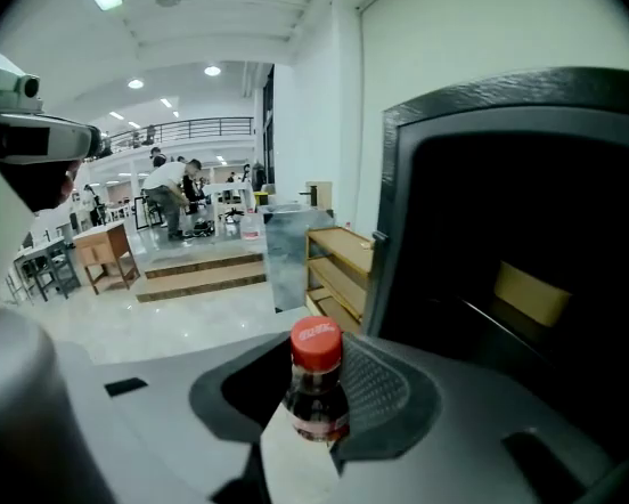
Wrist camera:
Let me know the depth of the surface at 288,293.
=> about 139 cm
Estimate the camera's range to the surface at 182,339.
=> about 105 cm
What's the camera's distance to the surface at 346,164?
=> about 119 cm
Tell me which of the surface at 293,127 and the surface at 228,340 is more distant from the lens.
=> the surface at 293,127
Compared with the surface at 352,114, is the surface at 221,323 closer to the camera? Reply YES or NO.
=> NO
